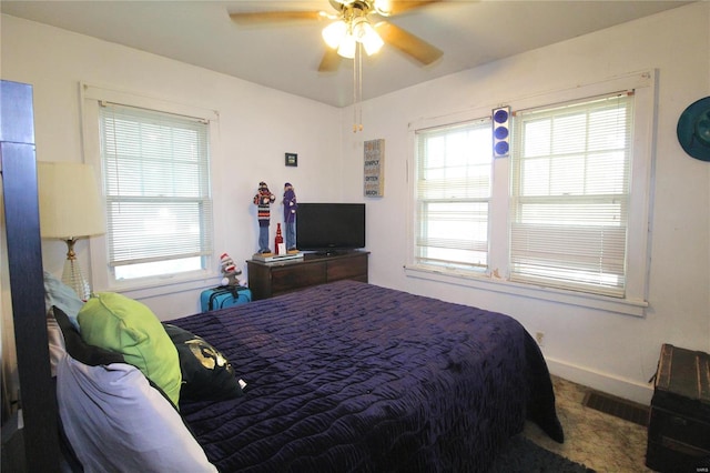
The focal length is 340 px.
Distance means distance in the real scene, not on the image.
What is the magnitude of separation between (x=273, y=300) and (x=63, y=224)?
4.33 feet

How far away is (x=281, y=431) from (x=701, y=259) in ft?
8.87

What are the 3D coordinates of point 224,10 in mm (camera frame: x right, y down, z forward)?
(-845, -1464, 2203)

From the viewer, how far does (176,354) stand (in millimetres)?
1152

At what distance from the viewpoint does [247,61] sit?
298cm

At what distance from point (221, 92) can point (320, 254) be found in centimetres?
190

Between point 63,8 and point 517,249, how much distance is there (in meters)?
3.72

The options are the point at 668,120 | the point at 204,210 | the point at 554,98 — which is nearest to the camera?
the point at 668,120

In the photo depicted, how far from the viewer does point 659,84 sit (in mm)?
2244

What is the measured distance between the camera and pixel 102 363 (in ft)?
2.91

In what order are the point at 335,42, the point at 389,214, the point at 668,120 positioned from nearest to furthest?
the point at 335,42 → the point at 668,120 → the point at 389,214

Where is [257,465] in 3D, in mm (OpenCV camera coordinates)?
(-265, 625, 927)

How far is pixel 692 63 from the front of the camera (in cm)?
213

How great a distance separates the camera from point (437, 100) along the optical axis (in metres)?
3.39

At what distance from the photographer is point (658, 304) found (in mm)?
2318

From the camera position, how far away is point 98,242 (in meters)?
2.64

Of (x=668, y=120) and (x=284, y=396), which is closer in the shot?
(x=284, y=396)

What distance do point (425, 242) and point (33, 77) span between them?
344cm

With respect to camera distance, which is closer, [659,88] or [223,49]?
[659,88]

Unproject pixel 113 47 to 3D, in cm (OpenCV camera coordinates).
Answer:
(-188, -147, 264)

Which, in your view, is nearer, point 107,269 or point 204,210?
point 107,269

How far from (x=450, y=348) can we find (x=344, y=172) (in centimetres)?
311

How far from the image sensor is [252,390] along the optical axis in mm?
1292
